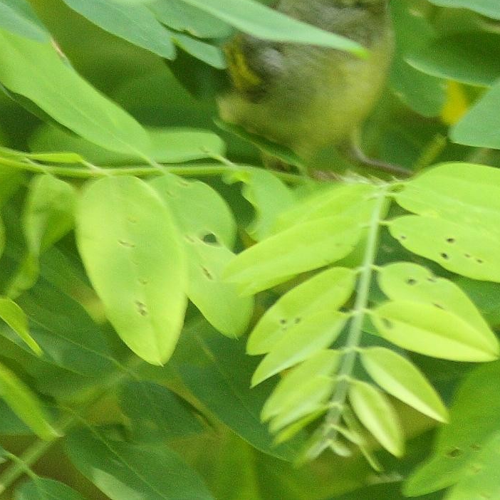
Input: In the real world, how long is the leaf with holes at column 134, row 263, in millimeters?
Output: 29
